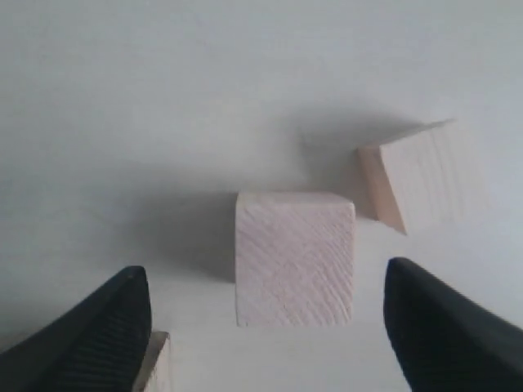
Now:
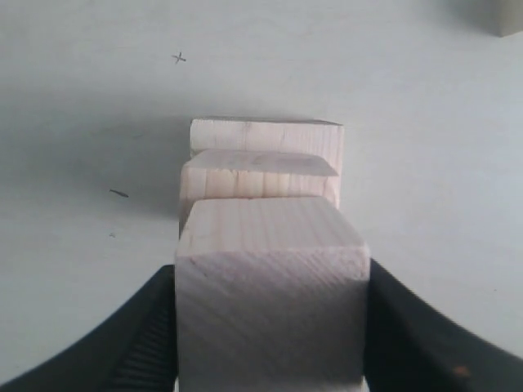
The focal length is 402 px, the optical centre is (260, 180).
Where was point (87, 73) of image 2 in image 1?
out of view
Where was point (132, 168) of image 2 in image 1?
out of view
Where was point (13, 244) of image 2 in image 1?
out of view
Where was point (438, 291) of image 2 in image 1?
out of view
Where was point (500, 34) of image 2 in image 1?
[377, 216]
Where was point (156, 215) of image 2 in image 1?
out of view
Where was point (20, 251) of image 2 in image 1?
out of view
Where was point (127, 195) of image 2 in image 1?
out of view
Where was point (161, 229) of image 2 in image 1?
out of view
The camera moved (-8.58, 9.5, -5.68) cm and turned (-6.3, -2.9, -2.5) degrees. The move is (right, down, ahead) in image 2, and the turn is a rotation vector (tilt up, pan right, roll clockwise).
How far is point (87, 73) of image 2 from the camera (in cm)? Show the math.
Match in image 1: out of view, so can't triangulate
Depth by eye ~ 28.2 cm
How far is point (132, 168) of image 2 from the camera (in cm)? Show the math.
Match in image 1: out of view, so can't triangulate
Depth by eye ~ 29.2 cm
